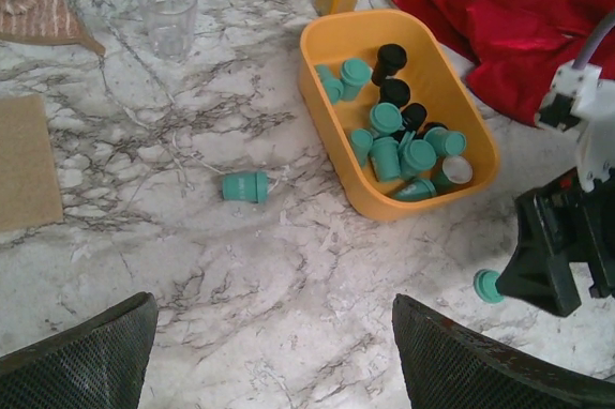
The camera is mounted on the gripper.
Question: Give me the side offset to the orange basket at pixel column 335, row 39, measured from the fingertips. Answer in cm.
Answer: right 7.5 centimeters

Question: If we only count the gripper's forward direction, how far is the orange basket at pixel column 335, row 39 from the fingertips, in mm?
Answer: 421 millimeters

